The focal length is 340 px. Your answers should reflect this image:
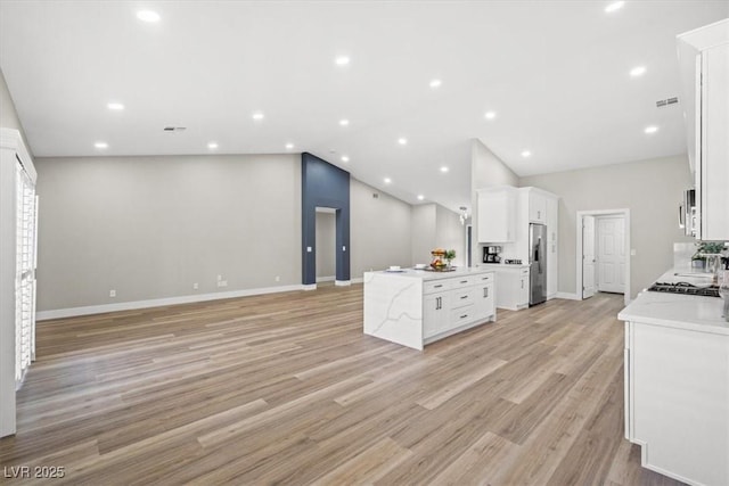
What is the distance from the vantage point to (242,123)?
18.3 ft

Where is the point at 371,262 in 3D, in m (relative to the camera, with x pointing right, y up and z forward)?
(0.24, -0.63, 10.94)

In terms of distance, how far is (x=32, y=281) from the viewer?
3.49 meters

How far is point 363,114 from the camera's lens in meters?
5.85

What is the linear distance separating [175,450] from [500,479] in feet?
6.14

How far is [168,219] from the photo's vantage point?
6.78m

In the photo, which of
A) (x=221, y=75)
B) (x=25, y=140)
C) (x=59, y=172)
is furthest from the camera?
(x=59, y=172)

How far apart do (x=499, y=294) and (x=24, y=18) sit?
6917mm

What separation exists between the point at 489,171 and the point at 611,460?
569 centimetres

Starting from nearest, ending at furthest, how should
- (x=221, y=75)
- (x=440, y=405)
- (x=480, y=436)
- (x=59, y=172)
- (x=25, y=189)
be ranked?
(x=480, y=436), (x=440, y=405), (x=25, y=189), (x=221, y=75), (x=59, y=172)

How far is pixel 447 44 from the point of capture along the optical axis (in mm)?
3648

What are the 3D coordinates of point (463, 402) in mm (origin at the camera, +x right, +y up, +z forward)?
(758, -1227, 2598)

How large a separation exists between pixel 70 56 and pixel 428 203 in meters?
10.2

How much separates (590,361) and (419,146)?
17.4ft

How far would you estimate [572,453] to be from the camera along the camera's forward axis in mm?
1991

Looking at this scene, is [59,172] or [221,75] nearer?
[221,75]

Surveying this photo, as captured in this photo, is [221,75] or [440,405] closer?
[440,405]

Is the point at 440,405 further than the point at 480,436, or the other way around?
the point at 440,405

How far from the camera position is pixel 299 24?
10.2 feet

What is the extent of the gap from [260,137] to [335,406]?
5.47 meters

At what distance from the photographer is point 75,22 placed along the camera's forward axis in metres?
2.65

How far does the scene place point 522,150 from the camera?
6.72 metres

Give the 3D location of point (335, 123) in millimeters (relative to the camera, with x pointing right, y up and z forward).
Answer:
(-542, 2234, 6305)
